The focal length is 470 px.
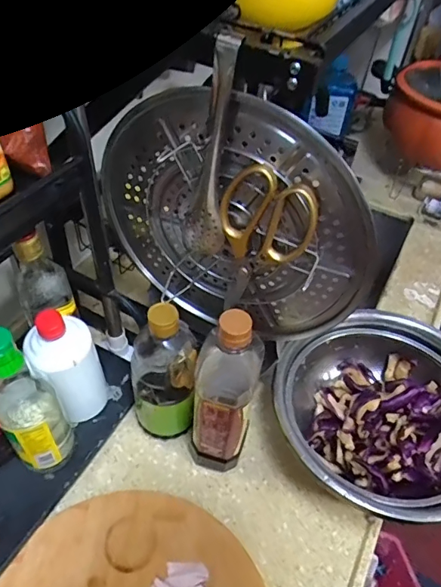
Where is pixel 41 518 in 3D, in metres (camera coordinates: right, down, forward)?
(-0.211, 0.267, 0.555)

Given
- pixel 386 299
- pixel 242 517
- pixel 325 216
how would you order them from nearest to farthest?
pixel 325 216, pixel 242 517, pixel 386 299

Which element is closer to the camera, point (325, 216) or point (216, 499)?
point (325, 216)

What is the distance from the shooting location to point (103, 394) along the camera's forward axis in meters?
0.642

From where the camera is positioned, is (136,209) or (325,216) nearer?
(325,216)

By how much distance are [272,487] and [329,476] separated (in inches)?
4.78

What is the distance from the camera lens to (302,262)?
1.605ft

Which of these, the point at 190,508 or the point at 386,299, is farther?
the point at 386,299

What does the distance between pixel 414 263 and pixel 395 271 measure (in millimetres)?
58

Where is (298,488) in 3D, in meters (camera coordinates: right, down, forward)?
(0.104, 0.259, 0.622)

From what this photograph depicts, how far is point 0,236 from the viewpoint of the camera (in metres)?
0.428

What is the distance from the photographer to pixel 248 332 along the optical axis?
45.8 cm

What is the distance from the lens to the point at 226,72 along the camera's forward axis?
1.232 ft

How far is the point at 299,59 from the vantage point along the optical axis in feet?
1.114

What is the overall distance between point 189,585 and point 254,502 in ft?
0.426

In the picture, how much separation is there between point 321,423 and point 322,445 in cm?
3.0

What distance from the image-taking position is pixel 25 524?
21.49 inches

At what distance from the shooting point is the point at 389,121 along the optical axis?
104.3 centimetres

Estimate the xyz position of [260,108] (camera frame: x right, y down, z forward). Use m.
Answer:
(0.034, -0.155, 0.391)

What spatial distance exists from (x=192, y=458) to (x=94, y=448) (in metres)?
0.131

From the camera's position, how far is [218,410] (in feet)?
1.689

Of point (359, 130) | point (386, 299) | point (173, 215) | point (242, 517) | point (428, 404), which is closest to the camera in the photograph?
point (173, 215)

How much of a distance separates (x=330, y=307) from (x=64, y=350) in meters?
0.305
